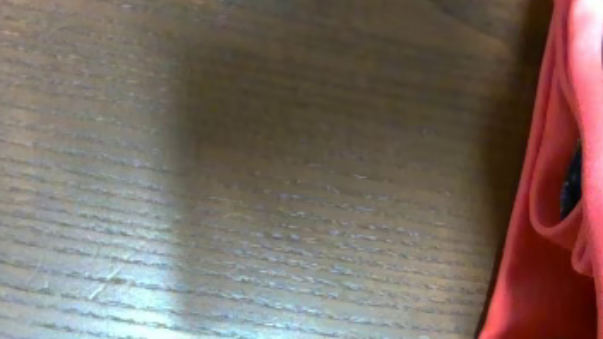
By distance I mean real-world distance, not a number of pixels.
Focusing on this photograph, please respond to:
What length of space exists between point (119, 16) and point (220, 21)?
0.99 inches

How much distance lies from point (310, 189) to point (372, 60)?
0.128 ft

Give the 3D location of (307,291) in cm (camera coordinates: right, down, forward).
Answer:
(0.2, 3.4, 15.4)

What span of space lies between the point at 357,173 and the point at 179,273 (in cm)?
5.4

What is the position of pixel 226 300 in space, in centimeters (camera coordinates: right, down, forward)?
(-2.0, 3.5, 15.2)

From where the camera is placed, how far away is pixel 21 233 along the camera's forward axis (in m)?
0.15

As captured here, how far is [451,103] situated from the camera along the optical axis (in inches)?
6.05

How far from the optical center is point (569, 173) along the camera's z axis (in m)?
0.14

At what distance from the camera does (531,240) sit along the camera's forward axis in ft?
0.49

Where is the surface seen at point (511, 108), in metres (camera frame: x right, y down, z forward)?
(0.060, -0.018, 0.155)

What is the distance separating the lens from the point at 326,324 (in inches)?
6.08

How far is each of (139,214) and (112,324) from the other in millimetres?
30

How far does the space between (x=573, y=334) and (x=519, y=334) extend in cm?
1.4

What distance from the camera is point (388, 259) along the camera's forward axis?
0.507 ft

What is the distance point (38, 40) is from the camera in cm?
14.6

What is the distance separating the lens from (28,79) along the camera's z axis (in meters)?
0.15

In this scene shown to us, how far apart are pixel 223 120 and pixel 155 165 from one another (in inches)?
0.83

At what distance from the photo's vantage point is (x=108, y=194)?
0.15 m
